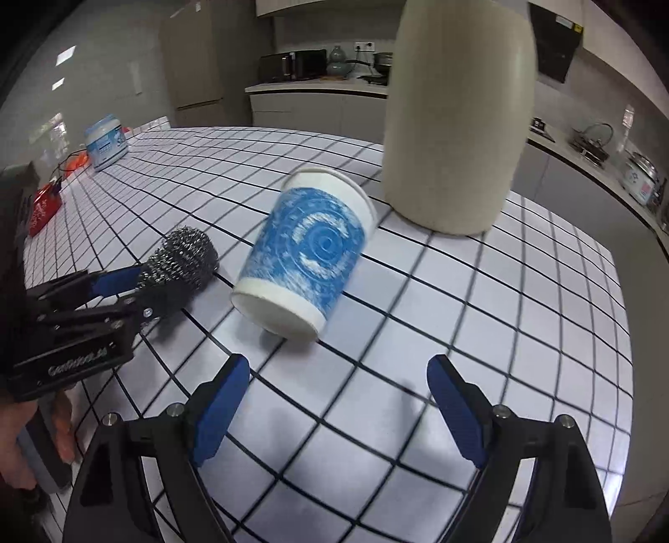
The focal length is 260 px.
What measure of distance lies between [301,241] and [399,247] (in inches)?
4.15

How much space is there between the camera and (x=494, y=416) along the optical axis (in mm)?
65

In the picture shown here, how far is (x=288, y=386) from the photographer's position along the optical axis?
0.436 feet

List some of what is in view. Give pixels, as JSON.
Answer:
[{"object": "red packet", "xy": [42, 209]}]

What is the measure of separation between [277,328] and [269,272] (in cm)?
3.5

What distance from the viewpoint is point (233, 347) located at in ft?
0.48

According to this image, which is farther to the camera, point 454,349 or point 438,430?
point 454,349

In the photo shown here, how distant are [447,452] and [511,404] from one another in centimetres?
5.1

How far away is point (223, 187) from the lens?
10.61 inches

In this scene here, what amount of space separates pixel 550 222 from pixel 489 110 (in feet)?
0.66

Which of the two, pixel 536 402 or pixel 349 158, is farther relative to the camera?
pixel 349 158

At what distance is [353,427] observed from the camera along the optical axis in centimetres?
11.9

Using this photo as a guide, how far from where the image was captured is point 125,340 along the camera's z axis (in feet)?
0.29

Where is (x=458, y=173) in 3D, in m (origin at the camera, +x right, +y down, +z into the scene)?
(0.091, -0.087, 0.162)

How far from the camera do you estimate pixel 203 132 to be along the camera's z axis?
1.508ft

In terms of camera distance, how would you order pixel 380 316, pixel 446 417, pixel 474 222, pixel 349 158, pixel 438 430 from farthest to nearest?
pixel 349 158 > pixel 474 222 > pixel 380 316 > pixel 438 430 > pixel 446 417

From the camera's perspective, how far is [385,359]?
0.466 feet

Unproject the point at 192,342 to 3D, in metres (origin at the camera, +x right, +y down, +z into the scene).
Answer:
(-0.095, 0.035, 0.149)
